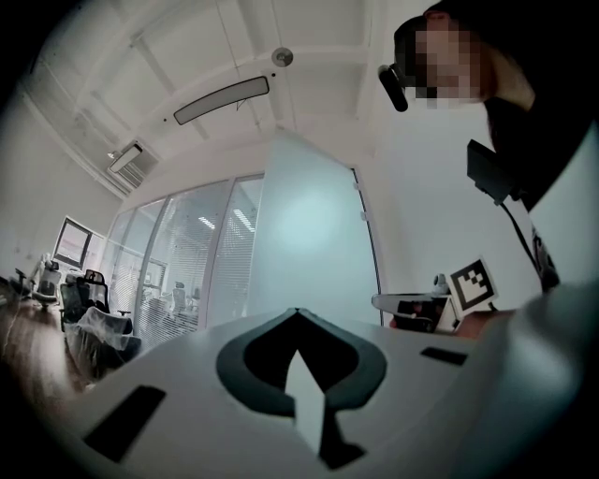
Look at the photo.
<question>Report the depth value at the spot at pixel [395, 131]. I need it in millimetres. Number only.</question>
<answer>1066</answer>
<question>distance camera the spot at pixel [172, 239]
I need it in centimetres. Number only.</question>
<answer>130.2</answer>
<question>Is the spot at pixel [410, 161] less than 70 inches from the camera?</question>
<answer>Yes</answer>
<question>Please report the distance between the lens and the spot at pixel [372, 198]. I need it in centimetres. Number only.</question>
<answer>119.1</answer>
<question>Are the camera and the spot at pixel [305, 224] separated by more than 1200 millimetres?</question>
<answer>No</answer>
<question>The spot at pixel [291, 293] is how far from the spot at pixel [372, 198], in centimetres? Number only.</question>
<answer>111.1</answer>
